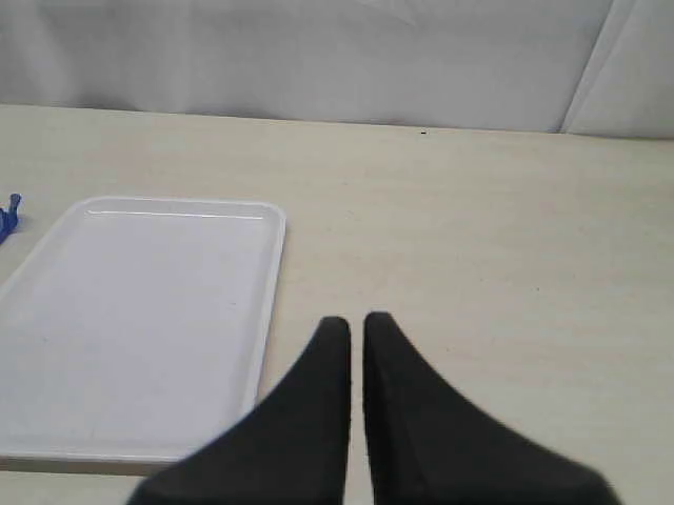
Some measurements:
* **the tray at (137,316) camera depth:** 377 mm.
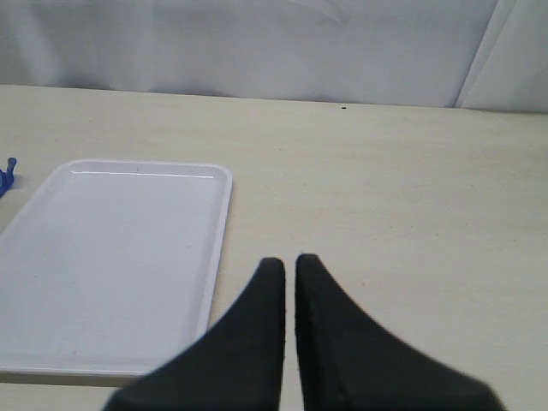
* **the tray at (121,258) camera depth:** 377 mm.
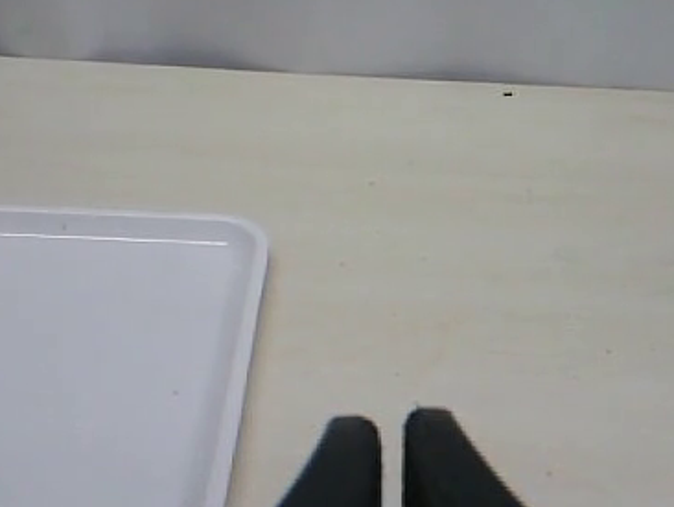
* **the tray at (8,415) camera depth:** 379 mm.
